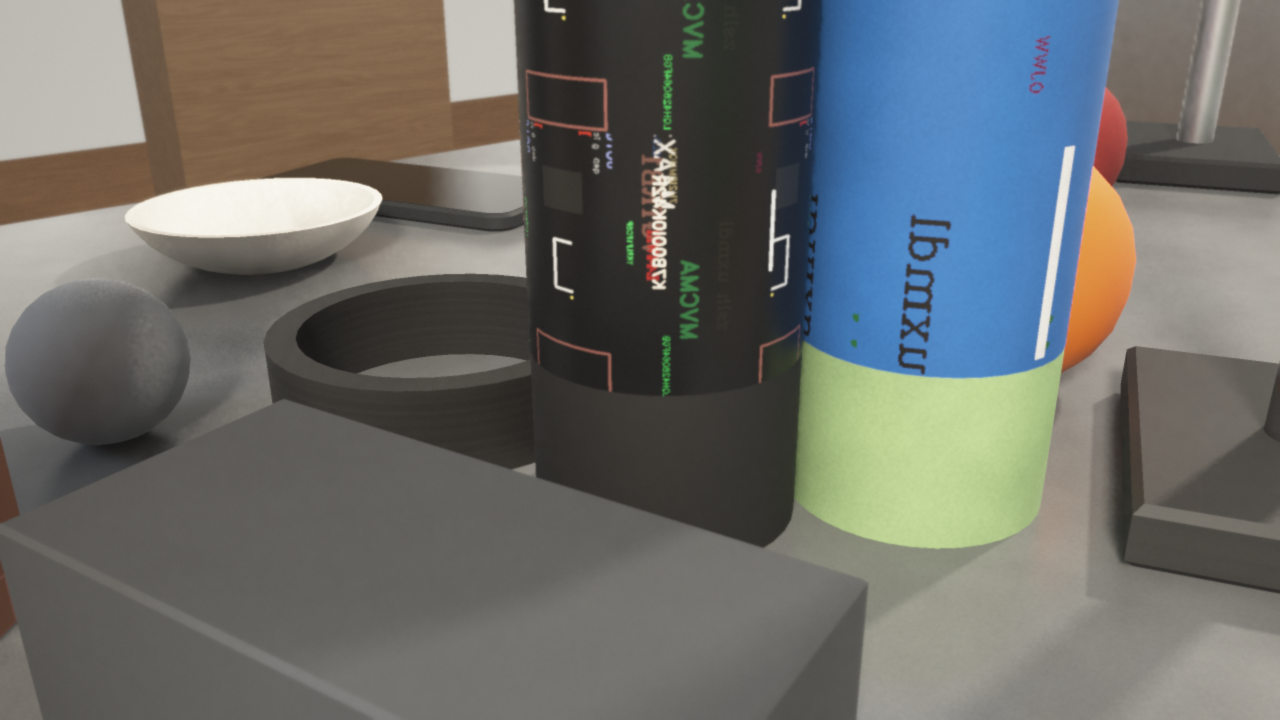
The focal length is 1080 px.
the bowl seen at (253,217) camera depth - 46.5 centimeters
the phone seen at (429,192) camera range - 51.1 centimeters
the spot at (882,553) camera distance - 23.2 centimeters
camera range to the spot at (984,509) - 23.1 centimeters
depth reading for the ball seen at (97,361) - 25.9 centimeters
